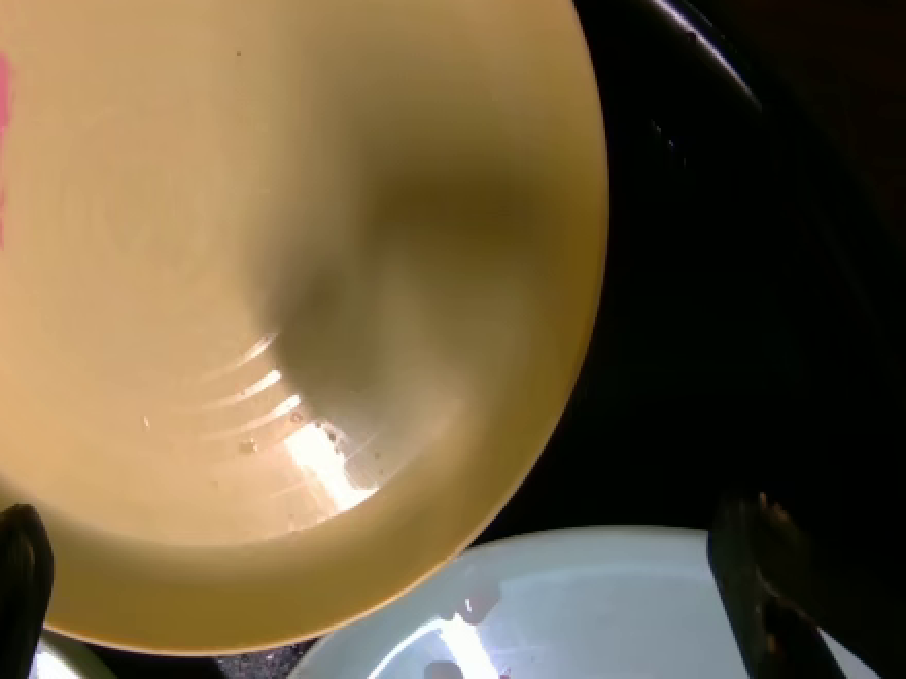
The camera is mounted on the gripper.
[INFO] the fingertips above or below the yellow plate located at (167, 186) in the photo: below
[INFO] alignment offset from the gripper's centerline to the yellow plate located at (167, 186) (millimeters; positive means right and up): [-43, 34]
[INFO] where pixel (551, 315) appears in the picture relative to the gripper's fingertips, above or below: above
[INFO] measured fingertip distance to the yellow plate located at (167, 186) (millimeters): 92
